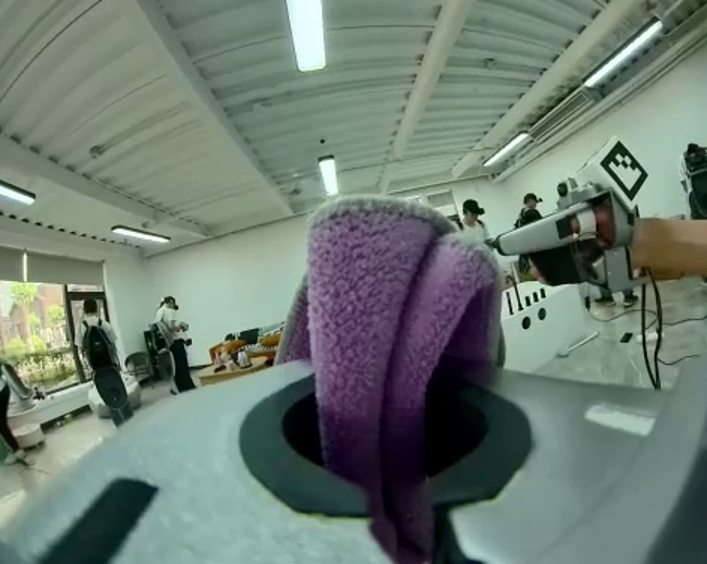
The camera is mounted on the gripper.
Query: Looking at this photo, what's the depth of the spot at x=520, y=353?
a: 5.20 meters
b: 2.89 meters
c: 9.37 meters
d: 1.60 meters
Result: d: 1.60 meters
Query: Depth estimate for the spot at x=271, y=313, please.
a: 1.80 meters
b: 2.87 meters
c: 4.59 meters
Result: c: 4.59 meters
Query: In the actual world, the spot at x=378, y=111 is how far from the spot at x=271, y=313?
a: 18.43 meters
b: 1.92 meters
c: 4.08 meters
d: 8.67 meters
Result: c: 4.08 meters
